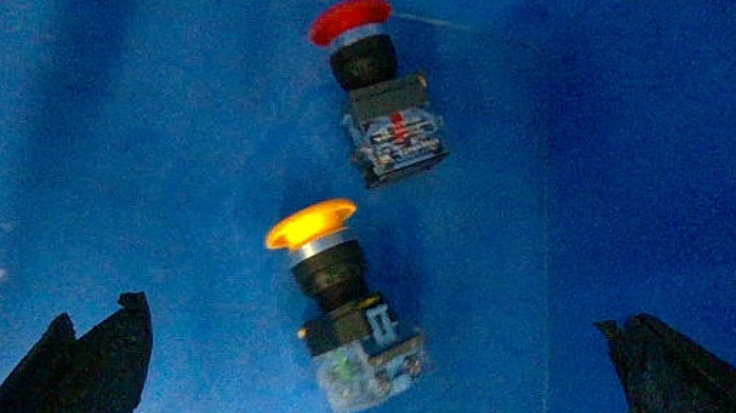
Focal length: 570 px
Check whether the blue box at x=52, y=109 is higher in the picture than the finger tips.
Yes.
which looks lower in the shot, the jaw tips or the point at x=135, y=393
The point at x=135, y=393 is lower in the shot.
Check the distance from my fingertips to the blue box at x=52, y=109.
Around 19.7cm, I'd say.
